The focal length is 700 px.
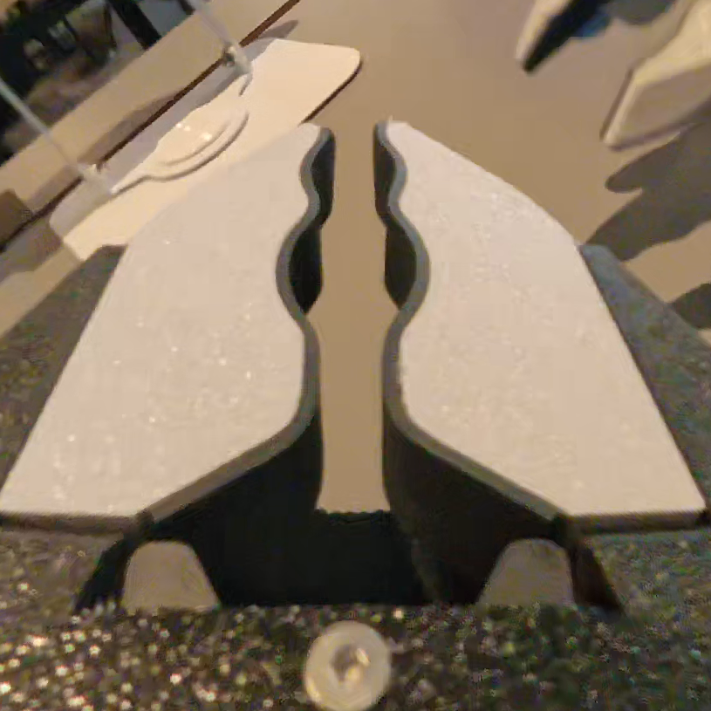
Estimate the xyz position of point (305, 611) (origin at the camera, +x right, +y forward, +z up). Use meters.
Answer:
(-0.004, 0.058, -0.018)

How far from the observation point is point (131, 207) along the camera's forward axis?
0.46 meters

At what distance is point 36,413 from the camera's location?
0.07m

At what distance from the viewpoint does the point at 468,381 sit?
0.255ft

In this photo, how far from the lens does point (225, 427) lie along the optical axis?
0.07m

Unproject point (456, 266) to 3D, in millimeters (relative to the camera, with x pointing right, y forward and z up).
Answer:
(13, 90, 13)

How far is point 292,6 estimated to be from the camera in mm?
583

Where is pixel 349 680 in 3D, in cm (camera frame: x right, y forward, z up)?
(0.0, 6.0, -2.3)

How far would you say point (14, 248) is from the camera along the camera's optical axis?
1.706 ft

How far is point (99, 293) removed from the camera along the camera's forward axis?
0.09 meters

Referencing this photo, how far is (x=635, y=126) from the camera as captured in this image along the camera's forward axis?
191 millimetres

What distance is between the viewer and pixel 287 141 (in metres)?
0.11
